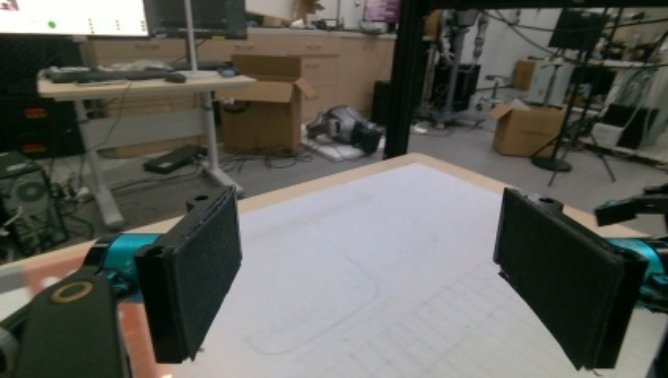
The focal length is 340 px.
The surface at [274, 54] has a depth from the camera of 2.629 meters.
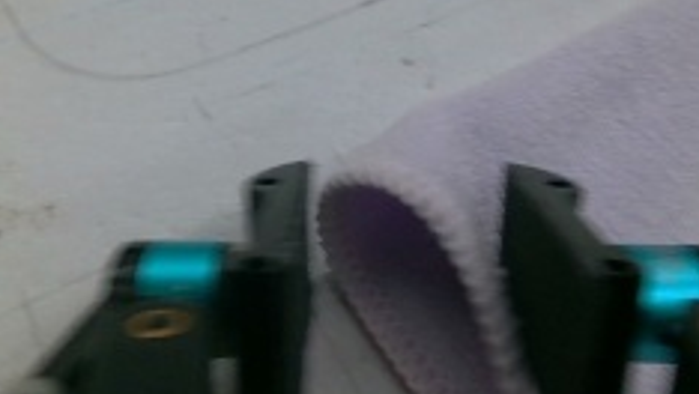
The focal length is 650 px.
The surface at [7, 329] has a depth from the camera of 0.101 meters.
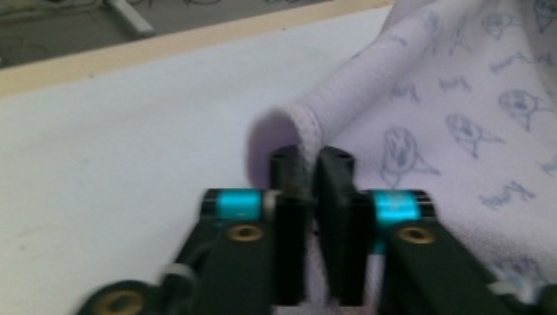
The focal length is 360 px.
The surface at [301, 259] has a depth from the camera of 0.080 meters.
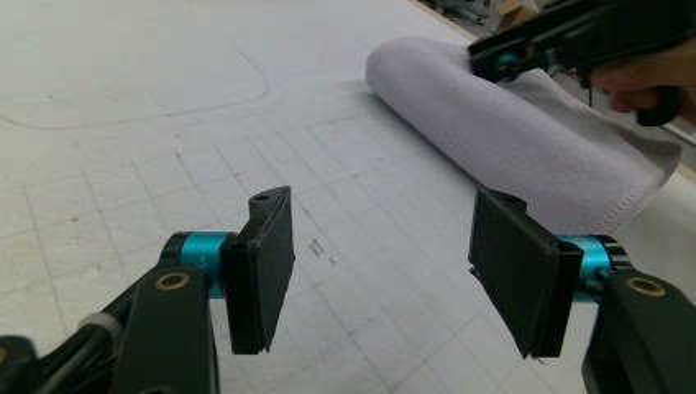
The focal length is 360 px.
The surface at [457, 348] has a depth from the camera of 0.145 meters.
